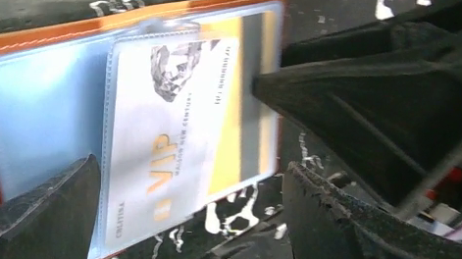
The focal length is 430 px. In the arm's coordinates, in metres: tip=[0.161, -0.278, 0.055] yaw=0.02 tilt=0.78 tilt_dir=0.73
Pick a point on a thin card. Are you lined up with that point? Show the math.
Thin card: pixel (175, 76)
Where the gripper would land if lowered straight down: (156, 145)
Gap right in the image ≈ 0.008 m
Gap up in the image ≈ 0.028 m
Image right, in the arm's axes = (cos(yaw), sin(yaw)) = (cos(0.02), sin(0.02)) = (1.000, 0.020)
Image up, in the arm's axes = (-sin(yaw), cos(yaw)) = (-0.020, 1.000)
Move = gap right · image right + gap up · image up = 0.008 · (1.000, 0.020) + 0.028 · (-0.020, 1.000) = (0.007, 0.028) m
New position = tip + move = (0.161, -0.278) + (0.007, 0.028) = (0.168, -0.250) m
Distance to move = √(0.007² + 0.028²) = 0.029 m
Lined up (within 0.02 m)? 0.029 ≥ 0.02, so no
